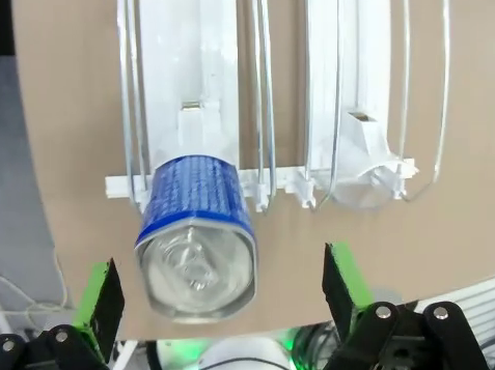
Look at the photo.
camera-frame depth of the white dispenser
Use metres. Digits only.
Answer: 0.247
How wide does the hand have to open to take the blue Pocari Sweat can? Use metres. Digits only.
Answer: 0.046
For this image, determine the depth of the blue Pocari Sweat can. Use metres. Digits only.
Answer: 0.139
